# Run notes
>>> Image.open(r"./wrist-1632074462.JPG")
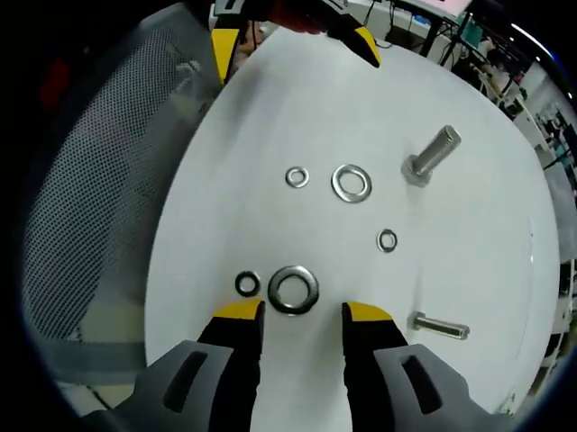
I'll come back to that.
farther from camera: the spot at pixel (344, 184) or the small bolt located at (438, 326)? spot at pixel (344, 184)
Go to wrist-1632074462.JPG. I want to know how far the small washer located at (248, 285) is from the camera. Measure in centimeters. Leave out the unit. 12.8
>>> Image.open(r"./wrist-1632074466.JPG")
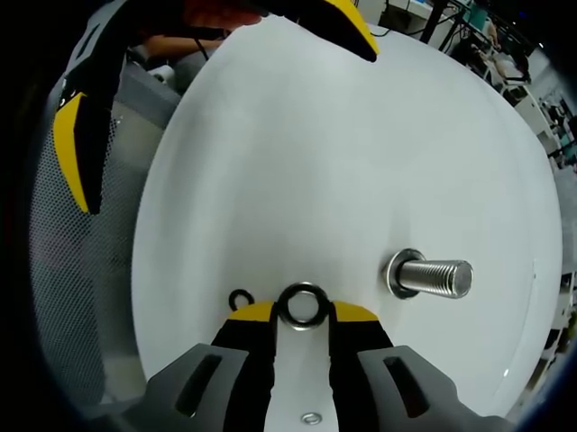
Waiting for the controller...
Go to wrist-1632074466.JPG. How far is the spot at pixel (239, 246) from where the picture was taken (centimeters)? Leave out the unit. 12.9
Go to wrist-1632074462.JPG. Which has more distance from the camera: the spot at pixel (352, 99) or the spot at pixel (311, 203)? spot at pixel (352, 99)
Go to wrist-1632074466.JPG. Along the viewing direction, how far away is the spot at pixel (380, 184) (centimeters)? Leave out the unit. 13.7
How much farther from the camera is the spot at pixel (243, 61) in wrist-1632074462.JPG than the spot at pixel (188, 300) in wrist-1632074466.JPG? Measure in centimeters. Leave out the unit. 9.8
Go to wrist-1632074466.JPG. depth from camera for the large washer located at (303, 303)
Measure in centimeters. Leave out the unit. 12.1
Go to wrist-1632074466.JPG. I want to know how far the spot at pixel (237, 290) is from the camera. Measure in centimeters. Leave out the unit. 12.3
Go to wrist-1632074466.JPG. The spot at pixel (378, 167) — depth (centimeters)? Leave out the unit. 13.9
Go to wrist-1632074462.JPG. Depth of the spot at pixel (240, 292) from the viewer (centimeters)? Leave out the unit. 12.6
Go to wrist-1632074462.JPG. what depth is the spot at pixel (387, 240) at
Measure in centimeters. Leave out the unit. 13.9
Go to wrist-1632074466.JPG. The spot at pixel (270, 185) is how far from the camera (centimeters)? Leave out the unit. 13.7
